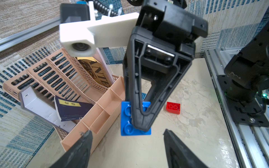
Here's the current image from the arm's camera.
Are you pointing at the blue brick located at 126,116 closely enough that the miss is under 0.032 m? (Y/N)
Y
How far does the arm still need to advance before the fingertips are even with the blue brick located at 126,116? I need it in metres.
0.009 m
